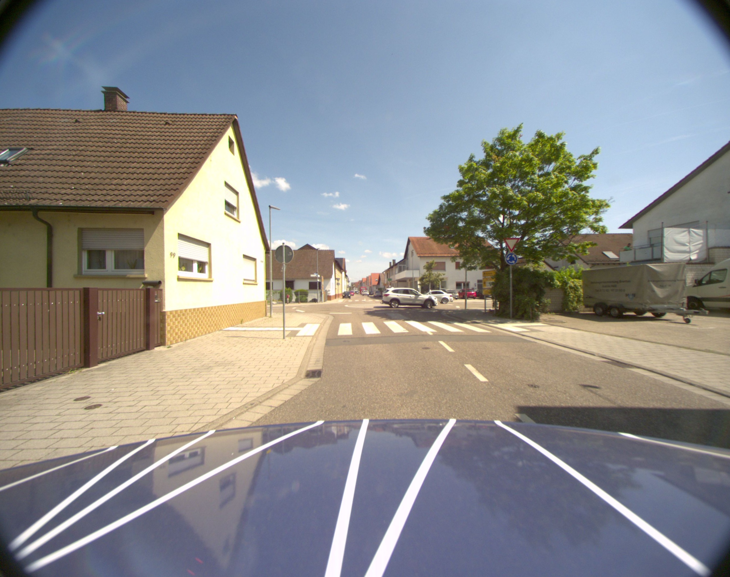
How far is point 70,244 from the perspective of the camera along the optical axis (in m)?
6.72

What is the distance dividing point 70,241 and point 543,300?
61.5ft

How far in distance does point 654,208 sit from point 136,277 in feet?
106

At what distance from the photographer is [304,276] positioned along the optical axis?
3843 cm

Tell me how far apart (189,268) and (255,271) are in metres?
5.11

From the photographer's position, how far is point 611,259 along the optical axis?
116ft

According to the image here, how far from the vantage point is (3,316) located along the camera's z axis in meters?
3.84

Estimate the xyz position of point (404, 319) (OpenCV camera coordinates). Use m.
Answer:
(1.97, 1.46, 13.31)

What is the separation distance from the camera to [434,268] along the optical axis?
40340 mm

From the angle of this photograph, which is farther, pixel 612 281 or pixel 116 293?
pixel 612 281

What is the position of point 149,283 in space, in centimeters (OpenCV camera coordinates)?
(-579, -21, 683)

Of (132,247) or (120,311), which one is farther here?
(132,247)

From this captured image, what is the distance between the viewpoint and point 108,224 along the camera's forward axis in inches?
266

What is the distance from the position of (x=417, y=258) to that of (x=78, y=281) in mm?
39293

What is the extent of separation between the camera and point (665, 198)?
757 inches

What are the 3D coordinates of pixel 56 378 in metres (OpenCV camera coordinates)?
(-5.46, 1.53, 4.51)

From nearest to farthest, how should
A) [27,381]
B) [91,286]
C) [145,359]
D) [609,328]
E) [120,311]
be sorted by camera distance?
[27,381]
[120,311]
[145,359]
[91,286]
[609,328]

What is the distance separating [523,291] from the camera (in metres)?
13.5

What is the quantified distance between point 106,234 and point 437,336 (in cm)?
1007

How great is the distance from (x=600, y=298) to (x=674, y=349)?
7.06 meters

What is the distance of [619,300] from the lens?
37.8 feet

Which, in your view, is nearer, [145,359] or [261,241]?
[145,359]

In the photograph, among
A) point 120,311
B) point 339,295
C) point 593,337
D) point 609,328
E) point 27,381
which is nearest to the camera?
point 27,381
